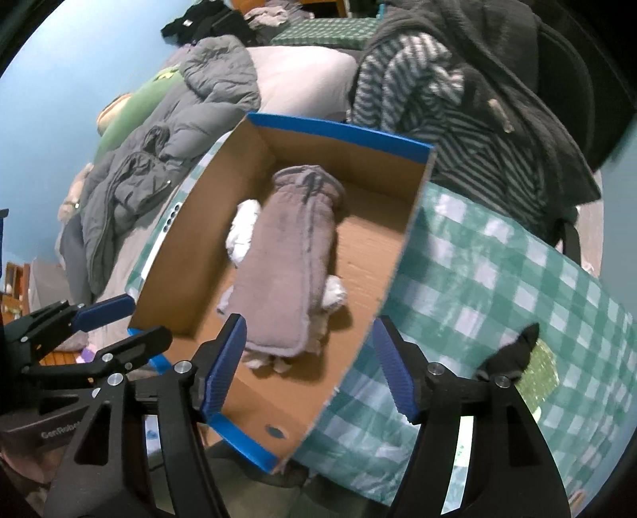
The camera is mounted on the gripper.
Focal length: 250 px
Measured from the camera, the spot at (x=258, y=231) is 26.8 centimetres away.
The 3D distance between the spot at (x=201, y=238) and the spot at (x=175, y=259) comes to 4.4 centimetres.
Relative to the camera, the spot at (x=279, y=370) sits at a depth of 25.5 centimetres.
Of the spot at (x=425, y=286) and the spot at (x=494, y=201), the more remote from the camera is the spot at (x=494, y=201).
In camera coordinates, the spot at (x=391, y=268) has a depth of 26.8 centimetres.
From the look of it, the spot at (x=175, y=259) is 26.7 centimetres from the camera.
The camera sees the spot at (x=201, y=238) at a depth of 29.1 centimetres.
